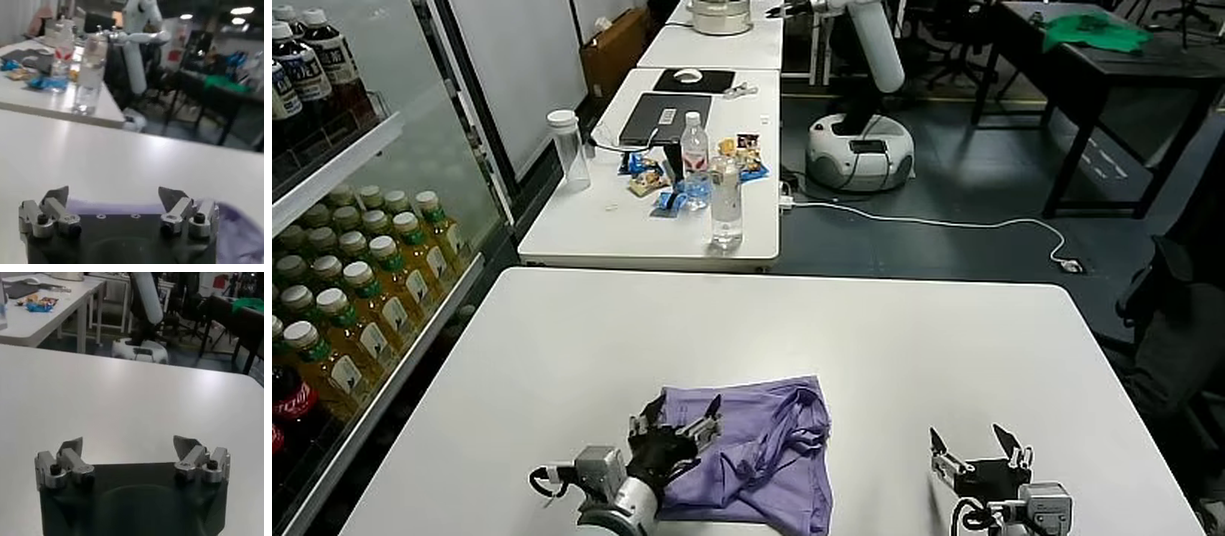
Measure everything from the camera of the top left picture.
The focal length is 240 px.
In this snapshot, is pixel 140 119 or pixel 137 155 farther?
pixel 140 119

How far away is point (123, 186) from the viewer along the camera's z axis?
390 millimetres

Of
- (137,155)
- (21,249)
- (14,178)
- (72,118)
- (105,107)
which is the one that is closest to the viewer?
(21,249)

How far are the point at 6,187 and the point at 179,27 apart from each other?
17.783 feet

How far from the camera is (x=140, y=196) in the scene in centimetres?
37.7

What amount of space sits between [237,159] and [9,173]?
0.533 meters

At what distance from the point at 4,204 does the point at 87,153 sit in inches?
7.65

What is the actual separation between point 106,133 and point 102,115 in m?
0.107

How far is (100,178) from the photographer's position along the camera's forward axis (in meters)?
0.392

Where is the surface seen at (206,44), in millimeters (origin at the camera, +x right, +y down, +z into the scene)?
(1569, -1886, 5305)

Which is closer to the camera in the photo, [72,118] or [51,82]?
[72,118]

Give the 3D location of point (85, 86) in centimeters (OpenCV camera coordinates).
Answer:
(-12.8, -12.3, 62.8)

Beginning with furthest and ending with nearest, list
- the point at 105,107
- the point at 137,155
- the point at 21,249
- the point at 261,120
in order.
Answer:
the point at 261,120 > the point at 105,107 > the point at 137,155 > the point at 21,249

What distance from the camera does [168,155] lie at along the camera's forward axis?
1.786ft

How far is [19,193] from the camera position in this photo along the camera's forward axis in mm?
303

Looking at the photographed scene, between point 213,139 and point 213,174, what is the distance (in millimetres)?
2783

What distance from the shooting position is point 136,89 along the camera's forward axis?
222.2 centimetres

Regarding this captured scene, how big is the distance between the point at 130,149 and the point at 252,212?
0.248m

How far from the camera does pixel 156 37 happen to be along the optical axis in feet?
6.148

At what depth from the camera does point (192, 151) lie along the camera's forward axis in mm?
602

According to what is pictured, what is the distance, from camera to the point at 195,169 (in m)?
0.515

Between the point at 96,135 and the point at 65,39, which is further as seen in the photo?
the point at 65,39

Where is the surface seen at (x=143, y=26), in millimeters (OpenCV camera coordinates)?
(93, -900, 2038)
